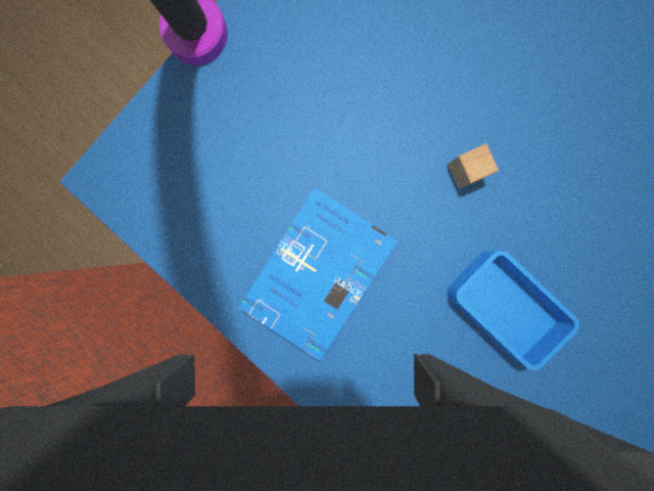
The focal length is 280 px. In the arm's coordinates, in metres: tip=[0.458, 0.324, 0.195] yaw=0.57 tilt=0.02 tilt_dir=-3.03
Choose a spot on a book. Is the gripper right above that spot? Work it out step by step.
Book: at (318, 274)
Going straight down, the gripper lands at: (327, 279)
Offset right in the image ≈ -0.012 m
Offset up in the image ≈ 0.008 m
Image right, in the arm's axes = (cos(yaw), sin(yaw)) = (cos(0.57), sin(0.57)) = (0.842, 0.540)
Image up, in the arm's axes = (-sin(yaw), cos(yaw)) = (-0.540, 0.842)
Move = offset right × image right + offset up × image up = -0.012 × (0.842, 0.540) + 0.008 × (-0.540, 0.842) = (-0.014, 0.000) m
Target = tip + move = (0.458, 0.324) + (-0.014, 0.000) = (0.444, 0.324) m
Length of the move = √((-0.014)² + 0.000²) = 0.014 m
Lined up (within 0.02 m)? 0.014 < 0.02, so yes
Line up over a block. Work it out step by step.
Block: at (472, 166)
Going straight down, the gripper lands at: (327, 279)
Offset right in the image ≈ 0.187 m
Offset up in the image ≈ 0.145 m
Image right, in the arm's axes = (cos(yaw), sin(yaw)) = (cos(0.57), sin(0.57)) = (0.842, 0.540)
Image up, in the arm's axes = (-sin(yaw), cos(yaw)) = (-0.540, 0.842)
Move = offset right × image right + offset up × image up = 0.187 × (0.842, 0.540) + 0.145 × (-0.540, 0.842) = (0.079, 0.223) m
Target = tip + move = (0.458, 0.324) + (0.079, 0.223) = (0.537, 0.547) m
Length of the move = √(0.079² + 0.223²) = 0.237 m
Lined up before moving (within 0.02 m)? 0.237 ≥ 0.02, so no
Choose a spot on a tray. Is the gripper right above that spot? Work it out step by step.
Tray: at (513, 308)
Going straight down, the gripper lands at: (327, 279)
Offset right in the image ≈ 0.258 m
Offset up in the image ≈ -0.043 m
Image right, in the arm's axes = (cos(yaw), sin(yaw)) = (cos(0.57), sin(0.57)) = (0.842, 0.540)
Image up, in the arm's axes = (-sin(yaw), cos(yaw)) = (-0.540, 0.842)
Move = offset right × image right + offset up × image up = 0.258 × (0.842, 0.540) + (-0.043) × (-0.540, 0.842) = (0.240, 0.103) m
Target = tip + move = (0.458, 0.324) + (0.240, 0.103) = (0.698, 0.427) m
Length of the move = √(0.240² + 0.103²) = 0.261 m
Lined up (within 0.02 m)? 0.261 ≥ 0.02, so no
